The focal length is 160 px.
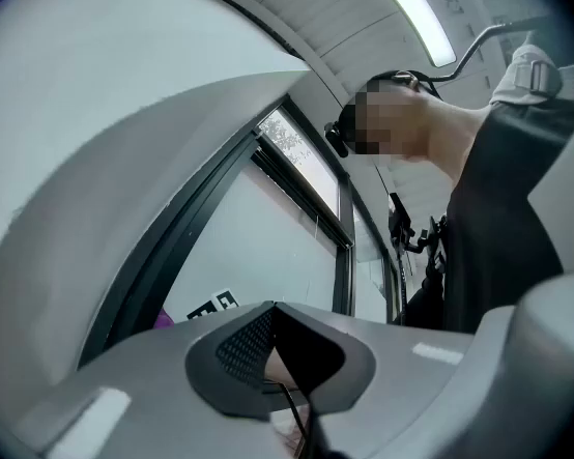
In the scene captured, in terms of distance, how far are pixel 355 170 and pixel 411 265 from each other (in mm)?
2946

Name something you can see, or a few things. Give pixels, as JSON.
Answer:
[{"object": "cloth", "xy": [164, 320]}]

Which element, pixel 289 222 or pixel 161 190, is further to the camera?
pixel 289 222

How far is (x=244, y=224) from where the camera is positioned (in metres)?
0.530

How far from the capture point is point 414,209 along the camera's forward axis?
198.5 centimetres

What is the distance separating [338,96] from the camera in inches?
42.62

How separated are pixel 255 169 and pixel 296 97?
3.414ft

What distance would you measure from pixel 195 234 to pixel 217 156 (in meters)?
0.241

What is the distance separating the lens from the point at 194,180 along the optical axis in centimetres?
33.7

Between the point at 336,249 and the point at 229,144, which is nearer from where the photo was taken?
the point at 229,144

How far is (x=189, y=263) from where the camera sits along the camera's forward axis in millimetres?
356

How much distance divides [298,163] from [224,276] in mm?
999

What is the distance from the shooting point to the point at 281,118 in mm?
1130

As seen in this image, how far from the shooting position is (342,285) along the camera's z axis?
2.920 feet

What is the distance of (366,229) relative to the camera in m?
2.210

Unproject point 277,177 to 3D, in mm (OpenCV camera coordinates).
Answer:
(-43, -235, 686)

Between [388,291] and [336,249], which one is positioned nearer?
[336,249]

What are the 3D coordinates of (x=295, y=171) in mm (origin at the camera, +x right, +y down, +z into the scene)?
(42, -262, 681)
